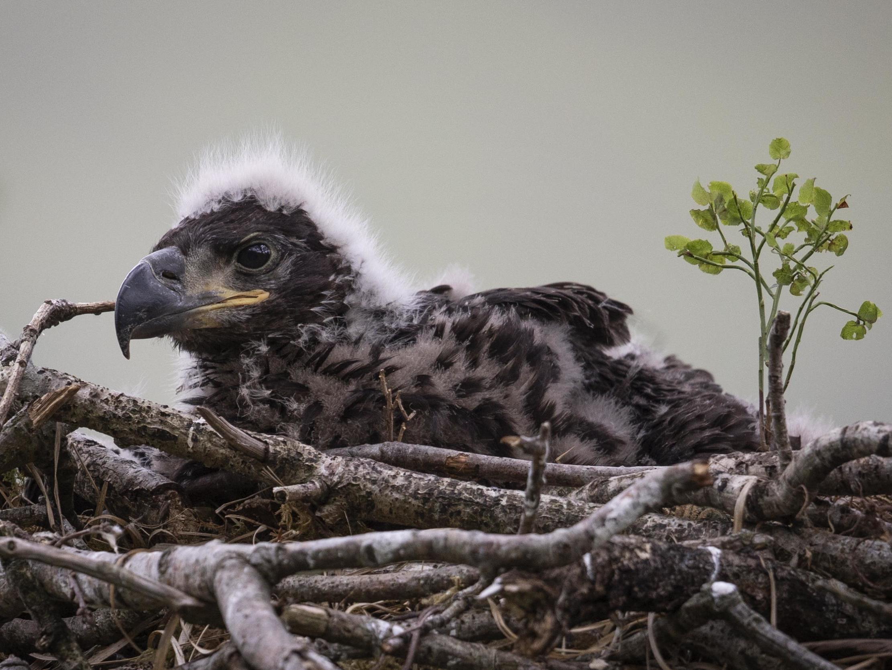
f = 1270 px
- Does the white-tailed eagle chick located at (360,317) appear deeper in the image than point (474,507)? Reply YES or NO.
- YES
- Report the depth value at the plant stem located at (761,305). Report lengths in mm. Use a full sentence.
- The distance from the camera to the plant stem located at (761,305) is 731 millimetres.
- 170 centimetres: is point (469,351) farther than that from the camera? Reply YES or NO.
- NO
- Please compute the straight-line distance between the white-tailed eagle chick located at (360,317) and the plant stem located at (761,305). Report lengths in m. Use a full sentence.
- The segment joining the white-tailed eagle chick located at (360,317) and the plant stem located at (761,305) has a length of 0.262 metres.
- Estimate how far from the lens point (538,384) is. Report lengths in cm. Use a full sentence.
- The range from the camera to point (538,384) is 78.9 centimetres.
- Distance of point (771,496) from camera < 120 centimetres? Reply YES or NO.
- YES
